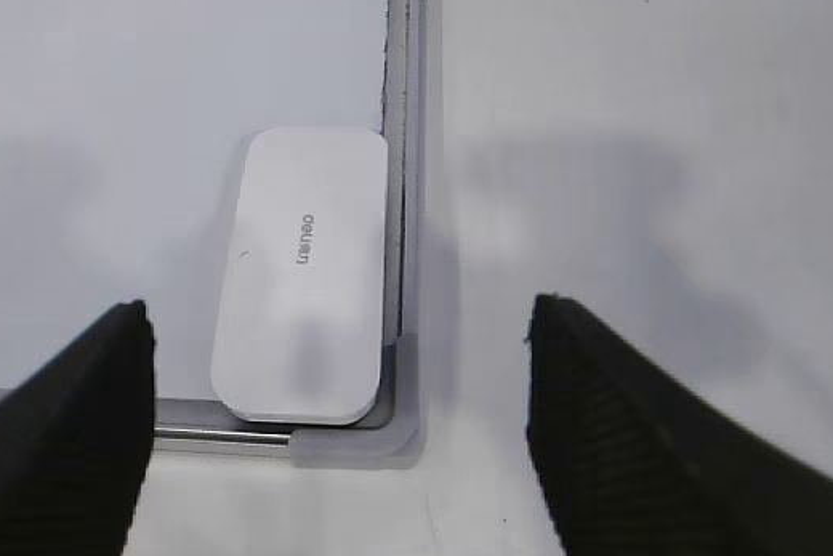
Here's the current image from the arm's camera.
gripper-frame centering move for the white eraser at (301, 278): Left by 1 centimeter, down by 10 centimeters.
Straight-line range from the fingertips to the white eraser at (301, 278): 21 centimeters.
